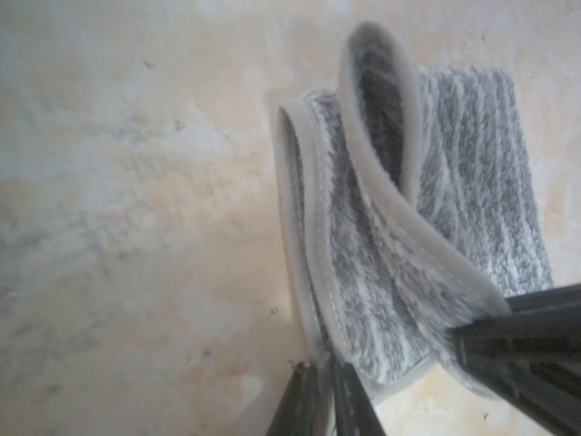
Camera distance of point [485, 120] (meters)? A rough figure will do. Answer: approx. 0.11 m
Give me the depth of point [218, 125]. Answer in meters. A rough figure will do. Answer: approx. 0.09 m
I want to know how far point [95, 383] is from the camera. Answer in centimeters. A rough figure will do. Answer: approx. 7 cm
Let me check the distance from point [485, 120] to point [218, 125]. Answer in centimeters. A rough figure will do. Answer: approx. 12 cm
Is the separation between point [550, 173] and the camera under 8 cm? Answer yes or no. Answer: no
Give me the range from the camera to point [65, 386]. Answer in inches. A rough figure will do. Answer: approx. 3 in
